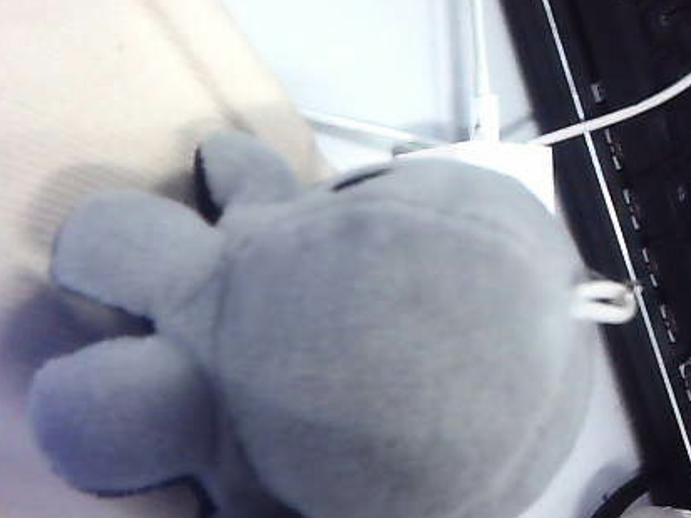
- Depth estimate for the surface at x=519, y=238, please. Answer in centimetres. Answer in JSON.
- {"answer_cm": 9.7}
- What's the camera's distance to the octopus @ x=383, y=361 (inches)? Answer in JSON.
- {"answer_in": 3.6}
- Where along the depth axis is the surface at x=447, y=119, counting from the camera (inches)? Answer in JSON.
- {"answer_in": 10.1}
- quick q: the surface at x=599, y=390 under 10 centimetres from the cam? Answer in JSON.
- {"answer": false}
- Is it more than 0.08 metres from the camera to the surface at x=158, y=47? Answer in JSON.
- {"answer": true}
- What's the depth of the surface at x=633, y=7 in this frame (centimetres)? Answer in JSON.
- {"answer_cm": 26.9}
